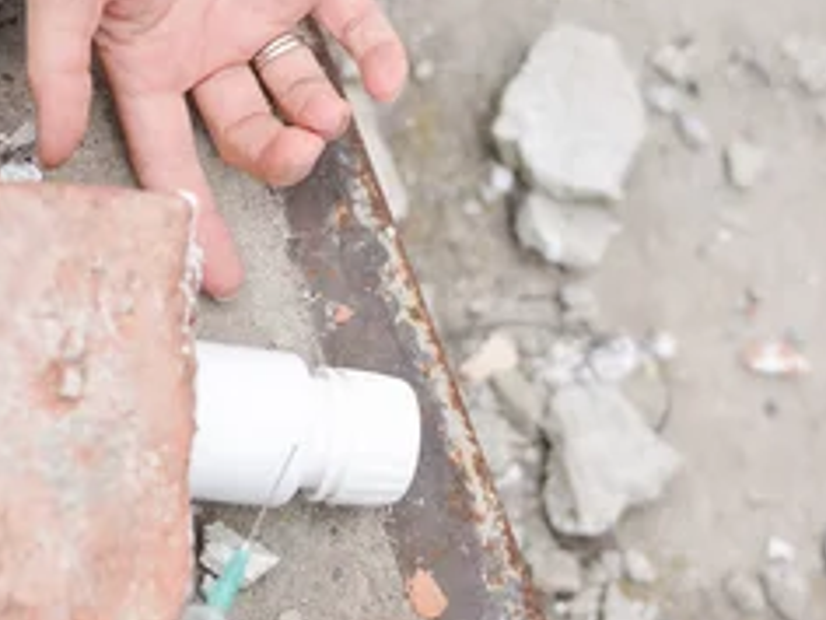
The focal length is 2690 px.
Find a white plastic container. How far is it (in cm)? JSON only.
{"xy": [299, 425], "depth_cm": 73.5}
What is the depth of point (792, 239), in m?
1.00
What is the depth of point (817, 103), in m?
1.03
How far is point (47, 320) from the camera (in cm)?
68.5
